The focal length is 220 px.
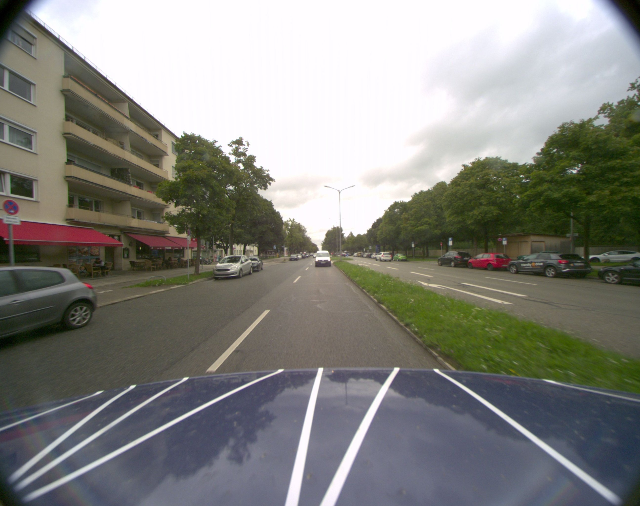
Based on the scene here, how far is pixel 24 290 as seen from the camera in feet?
14.1

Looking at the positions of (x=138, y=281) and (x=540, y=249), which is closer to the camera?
(x=138, y=281)

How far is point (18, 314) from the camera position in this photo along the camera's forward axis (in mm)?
4067

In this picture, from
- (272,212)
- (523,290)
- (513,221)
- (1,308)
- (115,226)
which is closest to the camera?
(1,308)

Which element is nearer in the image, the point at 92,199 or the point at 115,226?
the point at 92,199

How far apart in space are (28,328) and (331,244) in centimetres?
5983

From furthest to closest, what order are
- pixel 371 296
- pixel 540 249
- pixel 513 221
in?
pixel 540 249, pixel 513 221, pixel 371 296

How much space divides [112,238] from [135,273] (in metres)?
3.12

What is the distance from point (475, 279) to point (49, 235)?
24.0 metres

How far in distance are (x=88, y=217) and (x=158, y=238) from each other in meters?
6.62

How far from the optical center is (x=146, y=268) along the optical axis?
2089 centimetres

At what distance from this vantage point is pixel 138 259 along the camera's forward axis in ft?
65.9

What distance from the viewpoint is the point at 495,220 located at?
21.3 m

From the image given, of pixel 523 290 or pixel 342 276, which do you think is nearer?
pixel 523 290

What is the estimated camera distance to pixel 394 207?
4707cm

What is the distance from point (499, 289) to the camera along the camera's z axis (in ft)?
31.9

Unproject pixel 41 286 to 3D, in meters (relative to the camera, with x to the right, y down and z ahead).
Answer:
(-5.72, 0.64, 4.60)

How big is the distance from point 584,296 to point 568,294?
1.64ft

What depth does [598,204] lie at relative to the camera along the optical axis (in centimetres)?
1203

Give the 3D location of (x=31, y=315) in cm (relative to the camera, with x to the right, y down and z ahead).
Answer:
(-549, 113, 427)

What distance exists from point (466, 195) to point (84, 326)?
26.3 meters

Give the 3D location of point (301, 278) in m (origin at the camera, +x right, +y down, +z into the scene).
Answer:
(-1.27, 1.50, 14.59)

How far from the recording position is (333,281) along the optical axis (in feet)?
42.9
